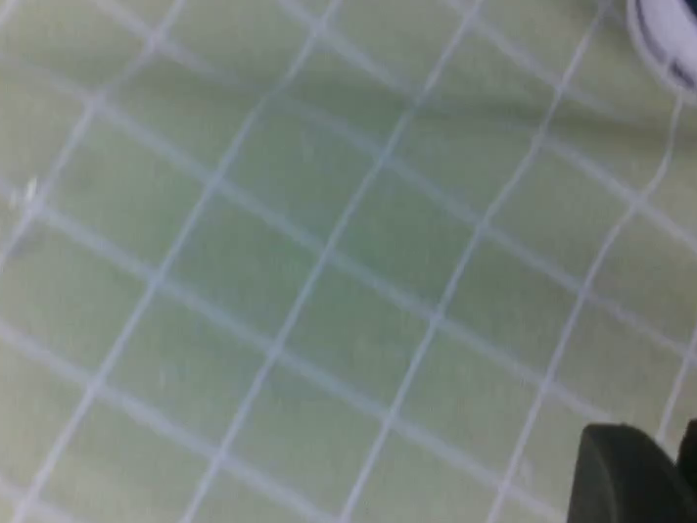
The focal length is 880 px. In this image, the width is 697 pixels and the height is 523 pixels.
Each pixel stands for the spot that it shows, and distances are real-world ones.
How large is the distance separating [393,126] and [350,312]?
7.7 centimetres

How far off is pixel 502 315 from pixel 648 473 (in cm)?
24.2

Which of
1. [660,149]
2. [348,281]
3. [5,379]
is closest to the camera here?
[5,379]

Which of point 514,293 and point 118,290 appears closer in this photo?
point 118,290

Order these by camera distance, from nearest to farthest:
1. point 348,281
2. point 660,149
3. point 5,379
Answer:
point 5,379 → point 348,281 → point 660,149

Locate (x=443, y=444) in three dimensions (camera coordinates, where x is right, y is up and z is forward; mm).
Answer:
(35, -67, 322)

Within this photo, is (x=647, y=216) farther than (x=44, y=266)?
Yes

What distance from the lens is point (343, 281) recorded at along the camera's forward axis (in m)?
0.329

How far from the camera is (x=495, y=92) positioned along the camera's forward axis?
363mm

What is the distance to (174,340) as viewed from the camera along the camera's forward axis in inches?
12.19

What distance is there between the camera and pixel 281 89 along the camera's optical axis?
34.1cm

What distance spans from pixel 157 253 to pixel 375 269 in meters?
0.081

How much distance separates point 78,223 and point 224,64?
0.083 m

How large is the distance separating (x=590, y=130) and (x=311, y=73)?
0.117m

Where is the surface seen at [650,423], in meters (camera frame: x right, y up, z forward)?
(0.115, -0.062, 0.342)

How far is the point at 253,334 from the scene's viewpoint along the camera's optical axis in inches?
12.45

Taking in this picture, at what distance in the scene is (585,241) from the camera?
13.97 inches

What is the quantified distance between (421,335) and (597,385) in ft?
0.235

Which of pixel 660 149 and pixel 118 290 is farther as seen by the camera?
pixel 660 149

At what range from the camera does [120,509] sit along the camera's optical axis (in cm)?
29.2

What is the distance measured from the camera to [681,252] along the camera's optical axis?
36.3 cm

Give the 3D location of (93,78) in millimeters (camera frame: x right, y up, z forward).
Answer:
(-94, 67, 324)

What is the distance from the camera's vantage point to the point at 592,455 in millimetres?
109
